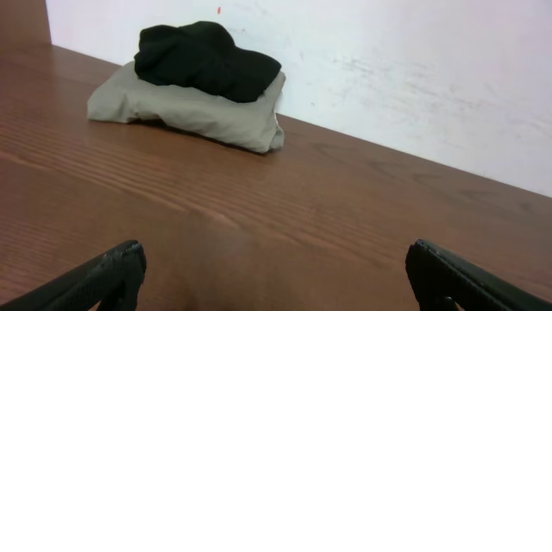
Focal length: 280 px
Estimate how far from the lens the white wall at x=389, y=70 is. ~0.55 m
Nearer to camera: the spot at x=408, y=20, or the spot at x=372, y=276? the spot at x=372, y=276
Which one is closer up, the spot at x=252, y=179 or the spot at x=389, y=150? the spot at x=252, y=179
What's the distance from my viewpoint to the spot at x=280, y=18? ~0.53 m
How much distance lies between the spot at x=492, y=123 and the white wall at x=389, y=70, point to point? ~0.25 m
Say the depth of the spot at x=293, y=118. ~0.63 m
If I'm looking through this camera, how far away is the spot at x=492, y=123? ~0.58 m
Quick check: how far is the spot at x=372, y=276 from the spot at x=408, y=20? ~0.45 m
